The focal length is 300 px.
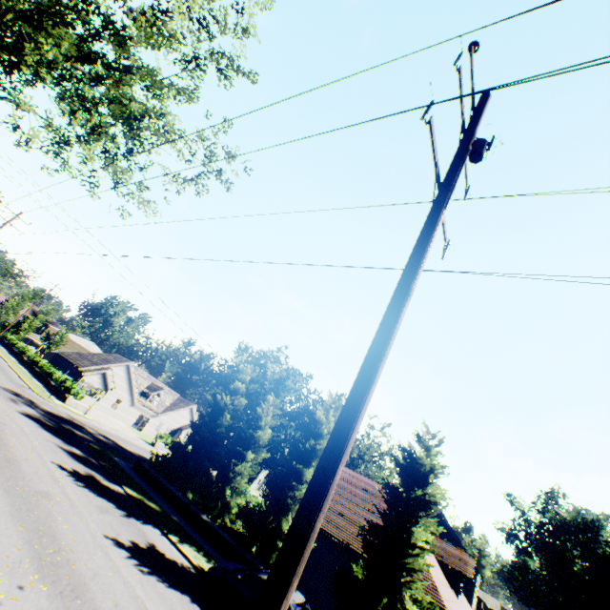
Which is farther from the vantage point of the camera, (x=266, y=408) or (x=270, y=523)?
(x=266, y=408)

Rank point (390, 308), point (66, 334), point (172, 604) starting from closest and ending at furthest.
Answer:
point (390, 308) < point (172, 604) < point (66, 334)

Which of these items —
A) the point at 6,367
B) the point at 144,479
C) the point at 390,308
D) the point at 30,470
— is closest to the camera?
the point at 390,308

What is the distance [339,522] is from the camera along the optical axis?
19.0 metres

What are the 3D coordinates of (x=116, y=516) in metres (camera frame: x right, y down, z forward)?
(-8.28, 9.29, 13.42)

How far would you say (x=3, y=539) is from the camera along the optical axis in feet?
26.3

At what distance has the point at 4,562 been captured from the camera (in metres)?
7.31

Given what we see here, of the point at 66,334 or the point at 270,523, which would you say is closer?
the point at 270,523

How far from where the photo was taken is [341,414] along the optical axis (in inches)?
110

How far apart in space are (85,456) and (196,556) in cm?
1043

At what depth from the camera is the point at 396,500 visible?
1496 cm

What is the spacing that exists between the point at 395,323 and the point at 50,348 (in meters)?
78.8

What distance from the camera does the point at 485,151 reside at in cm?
469

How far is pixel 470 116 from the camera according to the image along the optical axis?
5621 millimetres

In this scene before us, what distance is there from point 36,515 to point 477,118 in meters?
16.2

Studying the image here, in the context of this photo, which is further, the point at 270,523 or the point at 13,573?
the point at 270,523

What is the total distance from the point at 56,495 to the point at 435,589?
1794 cm

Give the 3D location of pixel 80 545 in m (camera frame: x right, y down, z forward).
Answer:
(-7.17, 7.69, 9.74)

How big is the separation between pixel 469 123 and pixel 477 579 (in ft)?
170

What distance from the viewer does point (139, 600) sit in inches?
348

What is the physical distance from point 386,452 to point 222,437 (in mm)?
29147

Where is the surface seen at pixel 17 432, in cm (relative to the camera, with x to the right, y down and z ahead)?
(-1524, 675, 1617)

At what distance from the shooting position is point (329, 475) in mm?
2504
